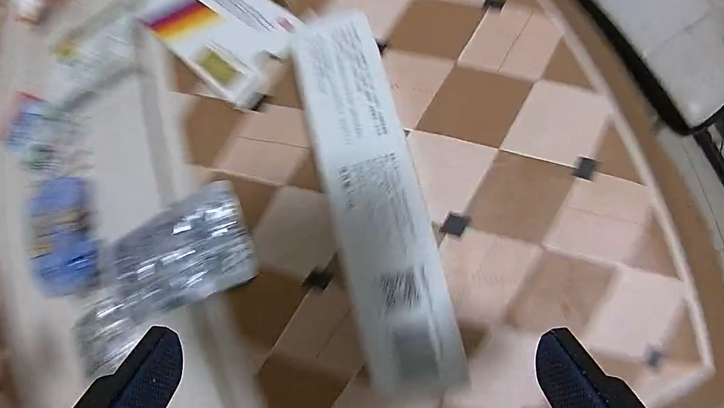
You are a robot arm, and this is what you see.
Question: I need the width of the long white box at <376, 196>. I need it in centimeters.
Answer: 5.3 centimeters

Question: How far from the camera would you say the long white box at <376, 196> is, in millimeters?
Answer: Close to 234 millimeters.

